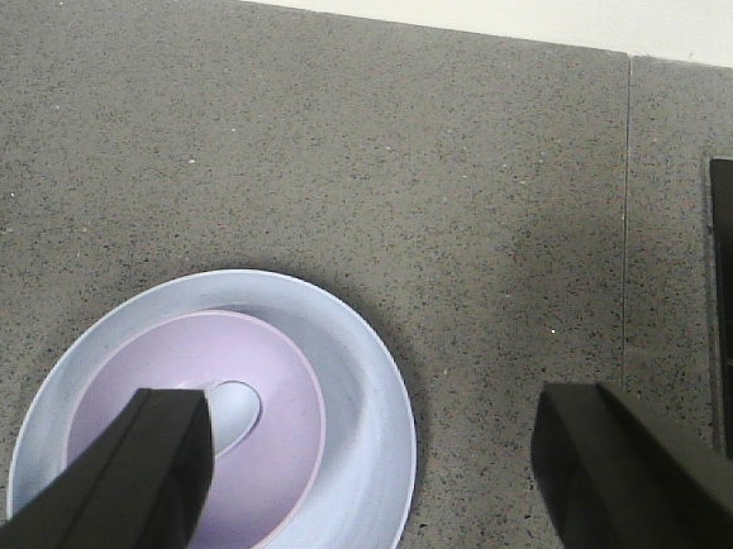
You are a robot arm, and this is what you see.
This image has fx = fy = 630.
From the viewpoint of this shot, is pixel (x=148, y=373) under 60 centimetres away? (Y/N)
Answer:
Y
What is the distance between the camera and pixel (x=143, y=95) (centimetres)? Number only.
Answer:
52.1
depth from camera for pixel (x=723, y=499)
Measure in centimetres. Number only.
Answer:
7.6
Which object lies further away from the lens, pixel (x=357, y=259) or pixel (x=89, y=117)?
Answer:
pixel (x=89, y=117)
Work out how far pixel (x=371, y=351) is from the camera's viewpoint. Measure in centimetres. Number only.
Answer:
38.2
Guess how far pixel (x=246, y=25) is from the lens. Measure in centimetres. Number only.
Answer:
56.1
